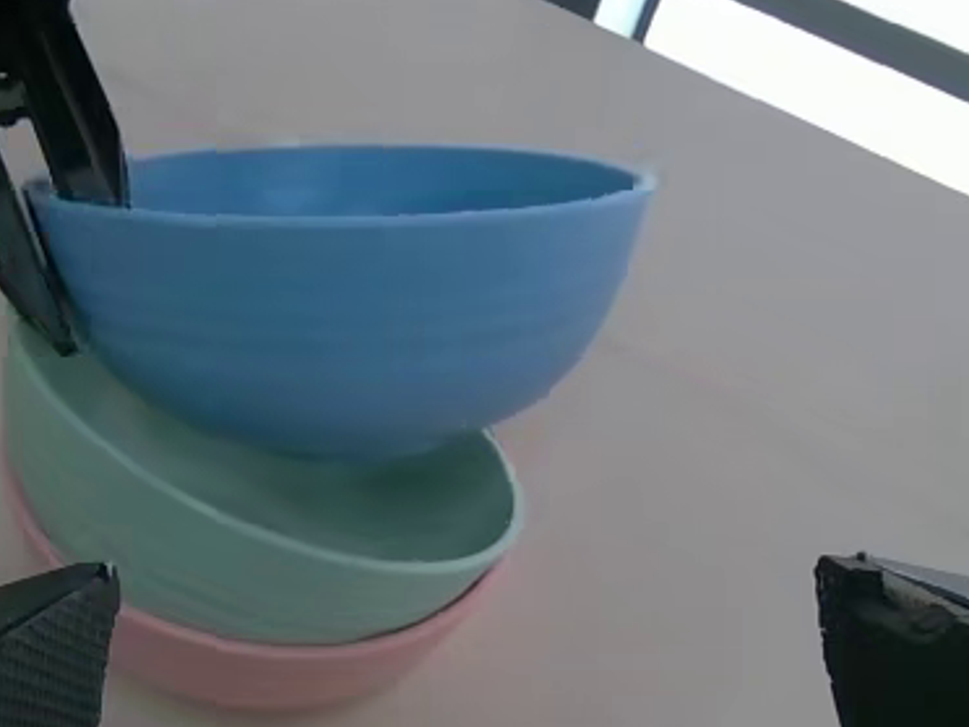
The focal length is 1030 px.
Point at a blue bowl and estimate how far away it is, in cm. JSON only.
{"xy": [332, 300], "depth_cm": 19.1}
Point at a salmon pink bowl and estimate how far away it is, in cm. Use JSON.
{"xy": [230, 668], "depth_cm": 22.6}
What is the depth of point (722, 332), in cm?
46.5
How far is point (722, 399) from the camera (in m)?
0.425
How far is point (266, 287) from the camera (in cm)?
19.2
